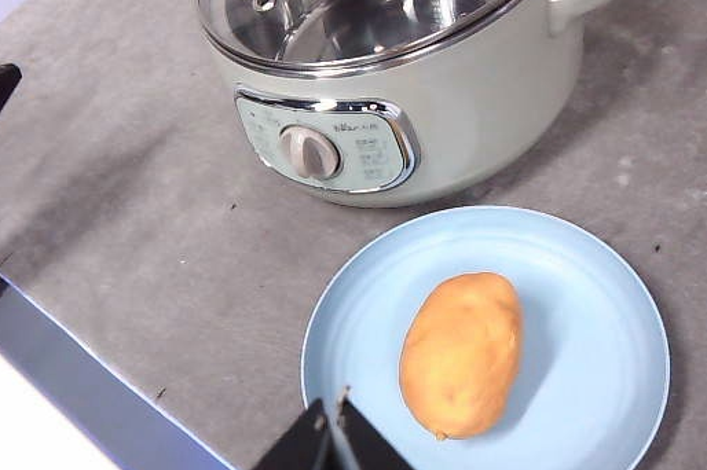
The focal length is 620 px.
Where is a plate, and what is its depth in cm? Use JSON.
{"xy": [578, 423], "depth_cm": 33.4}
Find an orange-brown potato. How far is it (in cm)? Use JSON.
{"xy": [460, 359], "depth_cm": 31.4}
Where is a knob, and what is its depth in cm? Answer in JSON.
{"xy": [307, 149], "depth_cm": 36.8}
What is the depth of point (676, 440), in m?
0.32
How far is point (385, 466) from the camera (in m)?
0.10
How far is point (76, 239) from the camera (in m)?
0.53
